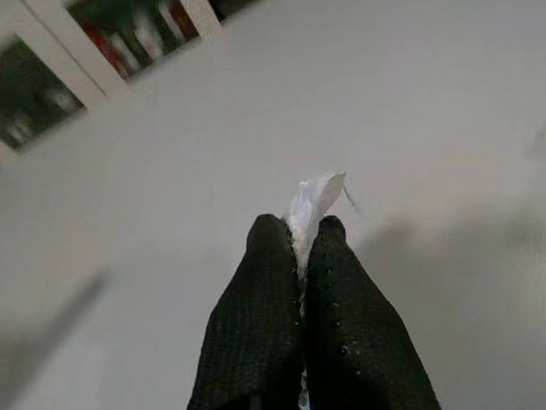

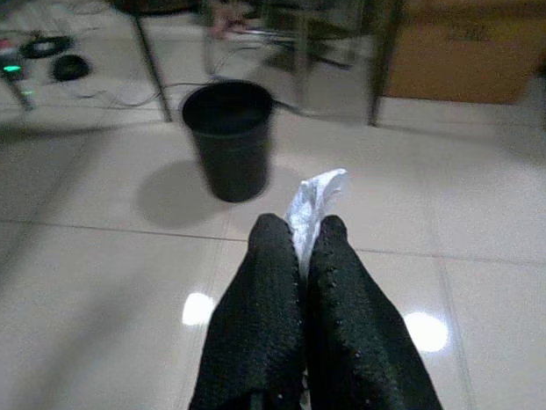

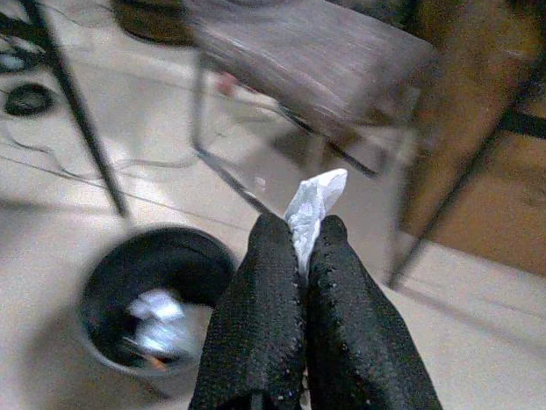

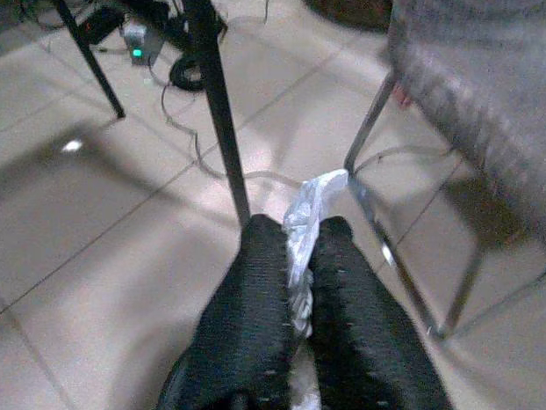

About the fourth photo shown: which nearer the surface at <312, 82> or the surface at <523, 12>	The surface at <523, 12>
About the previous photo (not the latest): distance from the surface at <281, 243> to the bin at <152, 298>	66 cm
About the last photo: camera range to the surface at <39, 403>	64 cm
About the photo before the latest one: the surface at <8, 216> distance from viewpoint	87 cm
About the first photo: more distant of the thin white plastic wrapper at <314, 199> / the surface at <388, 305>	The thin white plastic wrapper at <314, 199>
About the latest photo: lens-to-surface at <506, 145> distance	41 cm
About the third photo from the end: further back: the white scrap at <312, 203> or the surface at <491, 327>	The surface at <491, 327>
